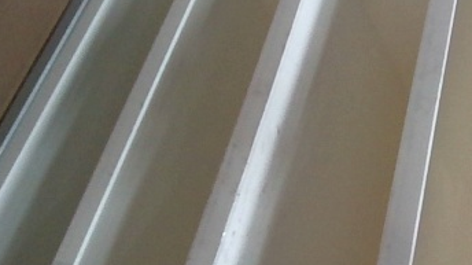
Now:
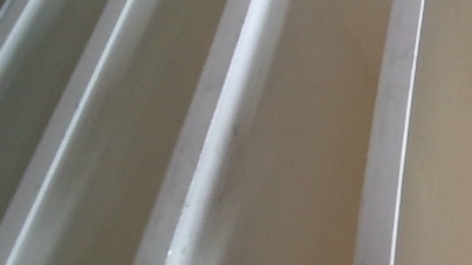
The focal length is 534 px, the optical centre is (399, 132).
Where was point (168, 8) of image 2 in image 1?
[219, 18]
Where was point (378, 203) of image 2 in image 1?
[403, 197]
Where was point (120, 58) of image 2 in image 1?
[178, 62]
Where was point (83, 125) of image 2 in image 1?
[146, 121]
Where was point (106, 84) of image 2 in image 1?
[166, 85]
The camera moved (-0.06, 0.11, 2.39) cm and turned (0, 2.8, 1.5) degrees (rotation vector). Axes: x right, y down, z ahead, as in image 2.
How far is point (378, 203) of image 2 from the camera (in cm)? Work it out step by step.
Match in image 1: (403, 197)
Lens distortion: small
Without the rotation = (403, 197) rotated by (0, -2.8, -1.5) degrees = (379, 197)
Shift in y = 197 - 203 = -6 px, too small to triangulate
Depth ≈ 15.4 cm
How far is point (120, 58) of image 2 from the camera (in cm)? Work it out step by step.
Match in image 1: (178, 62)
Lens distortion: small
Without the rotation = (178, 62) rotated by (0, -2.8, -1.5) degrees = (145, 67)
Shift in x = 145 - 120 = 25 px
Pixels from centre = 145 - 399 = -254 px
Depth = (focal length · move right - pixels from centre · move ahead) / shift = (534 · (-0.06) - (-254) · 2.39) / 25 = (-32.04 - (-607.06)) / 25 = 575.02 / 25 = 23.0 cm
